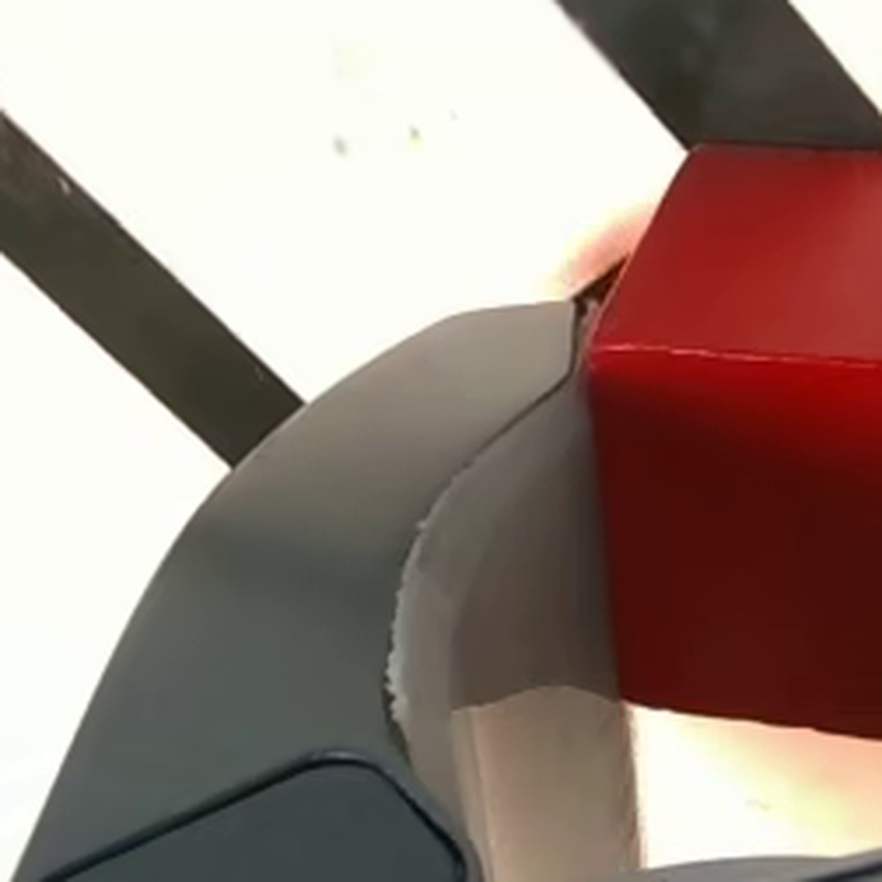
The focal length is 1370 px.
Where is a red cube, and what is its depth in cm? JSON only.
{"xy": [859, 442], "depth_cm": 10.2}
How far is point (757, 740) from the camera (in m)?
0.182
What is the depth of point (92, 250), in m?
0.166
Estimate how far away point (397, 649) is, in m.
0.081
